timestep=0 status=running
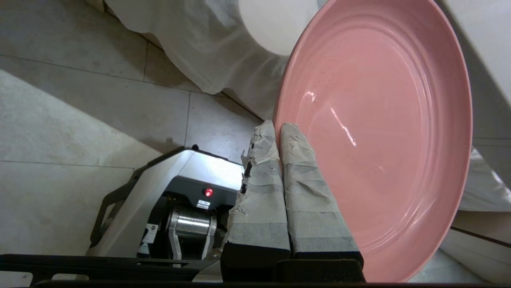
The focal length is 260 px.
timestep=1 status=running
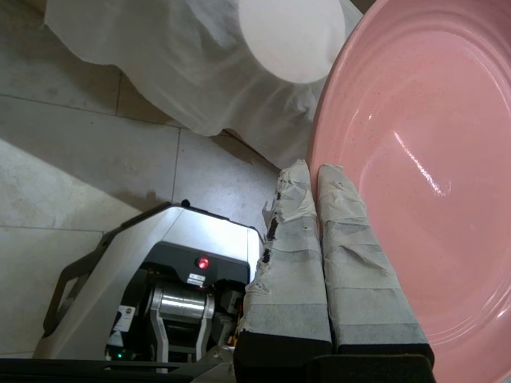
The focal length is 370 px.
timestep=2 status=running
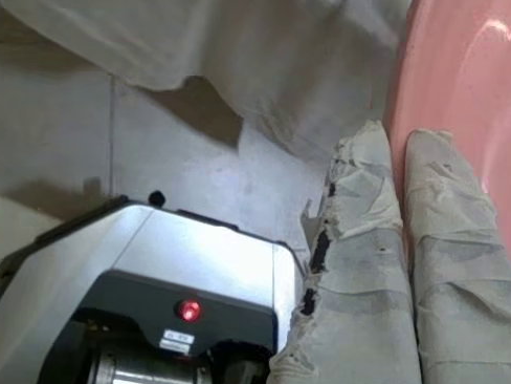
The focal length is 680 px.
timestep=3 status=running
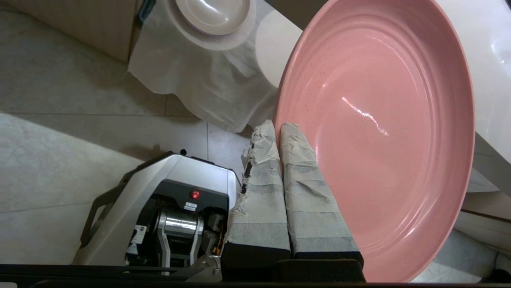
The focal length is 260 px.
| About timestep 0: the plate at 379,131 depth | 192 mm |
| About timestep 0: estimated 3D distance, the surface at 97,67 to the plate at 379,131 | 995 mm |
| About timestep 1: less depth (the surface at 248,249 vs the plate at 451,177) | the plate at 451,177 |
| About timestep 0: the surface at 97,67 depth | 900 mm |
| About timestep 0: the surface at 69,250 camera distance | 883 mm |
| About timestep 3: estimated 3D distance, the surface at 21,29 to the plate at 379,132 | 1139 mm |
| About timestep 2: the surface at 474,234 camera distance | 106 mm |
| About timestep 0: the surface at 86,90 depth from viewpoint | 894 mm |
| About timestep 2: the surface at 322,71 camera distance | 856 mm |
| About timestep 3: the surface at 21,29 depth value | 842 mm |
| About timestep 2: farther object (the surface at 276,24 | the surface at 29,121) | the surface at 29,121 |
